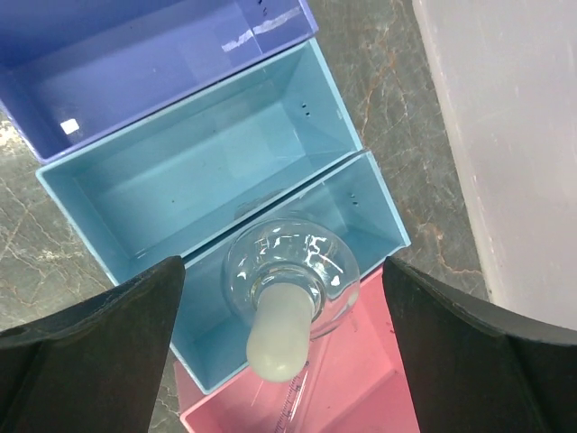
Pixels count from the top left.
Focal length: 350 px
How far back from the lens is the spot at (188, 48)?
25 cm
Tell me by how much the spot at (287, 93) is farther from the camera than the spot at (281, 350).
12 cm
Find which of the spot at (486, 90) and the spot at (121, 80) lies farther from the camera.
The spot at (486, 90)
distance the spot at (58, 101) and the spot at (294, 250)
18 cm
How far off is the spot at (294, 250) from whoever took this picture?
19 cm
